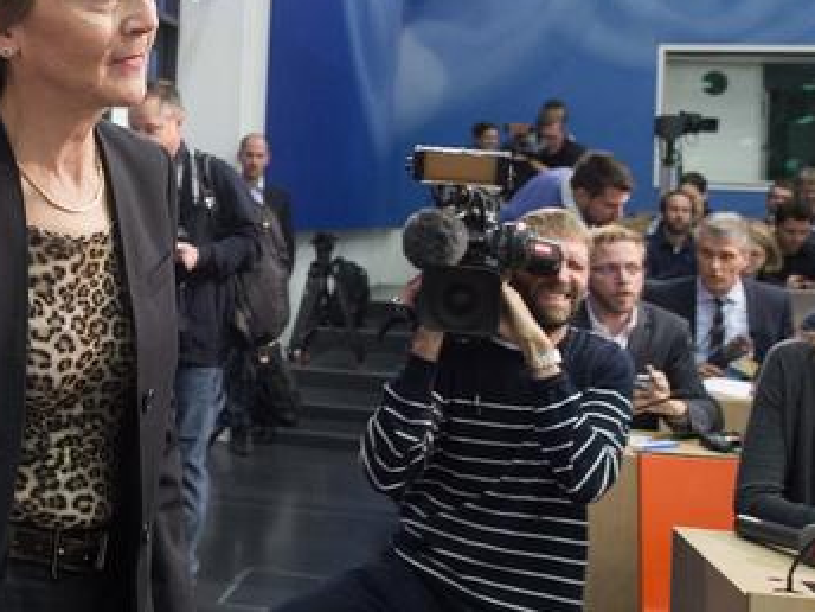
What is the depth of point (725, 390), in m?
3.528
